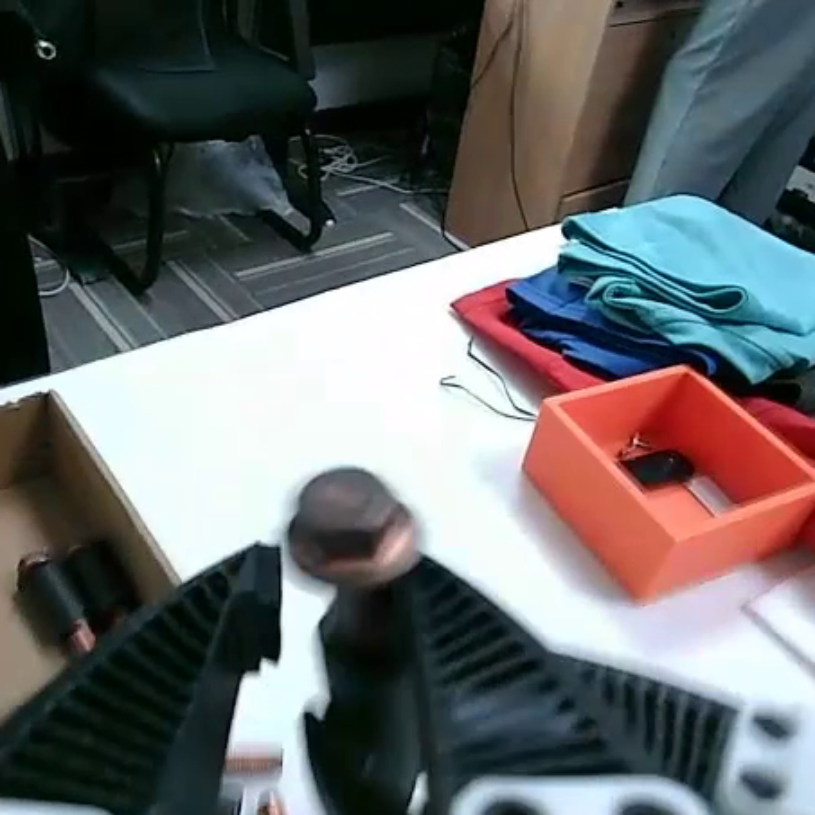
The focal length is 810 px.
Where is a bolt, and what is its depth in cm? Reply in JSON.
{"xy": [353, 522], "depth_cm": 12.0}
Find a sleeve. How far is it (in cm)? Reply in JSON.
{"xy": [371, 691], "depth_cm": 13.7}
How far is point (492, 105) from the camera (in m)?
1.890
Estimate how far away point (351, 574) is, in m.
0.120
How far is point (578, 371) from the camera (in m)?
0.494
